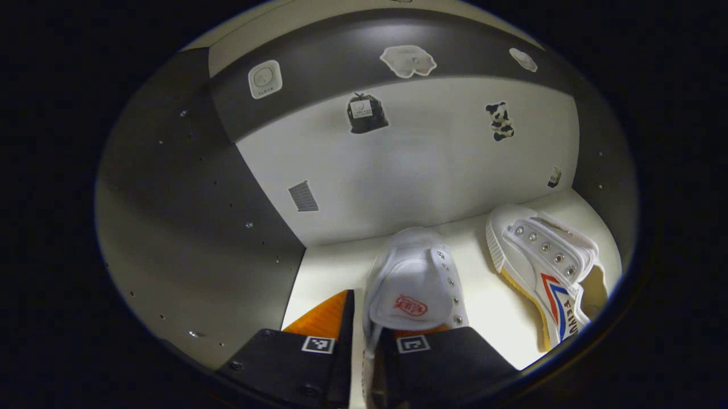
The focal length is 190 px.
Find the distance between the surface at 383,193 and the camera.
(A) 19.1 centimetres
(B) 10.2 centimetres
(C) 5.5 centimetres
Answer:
A
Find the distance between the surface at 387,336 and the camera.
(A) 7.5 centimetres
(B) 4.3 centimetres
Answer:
A
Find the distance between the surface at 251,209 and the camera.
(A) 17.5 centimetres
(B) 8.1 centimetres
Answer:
A
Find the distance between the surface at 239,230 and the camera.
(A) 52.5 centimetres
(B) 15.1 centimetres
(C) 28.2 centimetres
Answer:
B
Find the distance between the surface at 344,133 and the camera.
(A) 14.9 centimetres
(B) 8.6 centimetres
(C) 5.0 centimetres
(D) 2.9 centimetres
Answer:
A
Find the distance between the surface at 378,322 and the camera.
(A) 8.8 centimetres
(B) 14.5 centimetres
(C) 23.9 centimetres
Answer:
A
